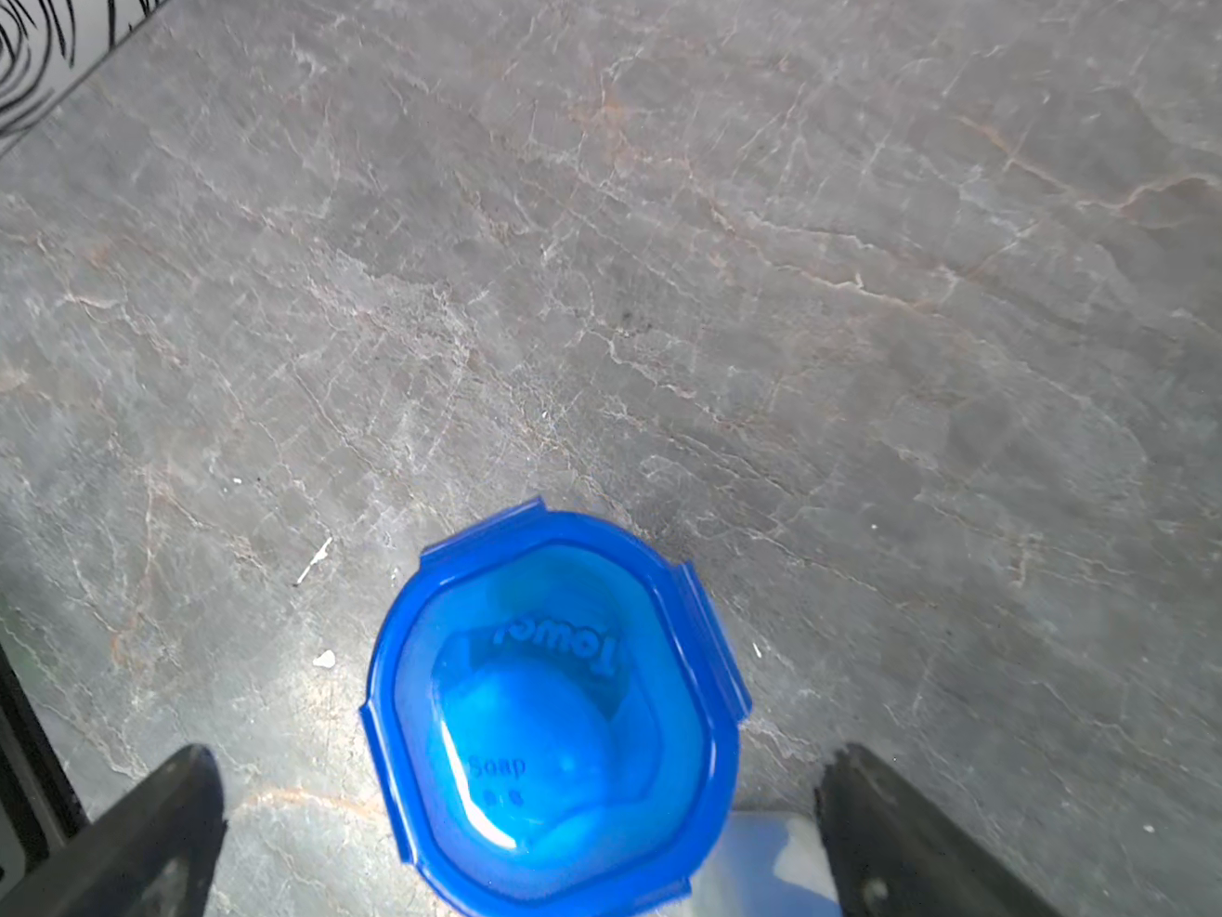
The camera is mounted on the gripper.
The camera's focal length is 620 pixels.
Q1. How wide should I open the fingers to get around the blue lid at pixel (553, 712) in meters? Just the number.
A1. 0.085

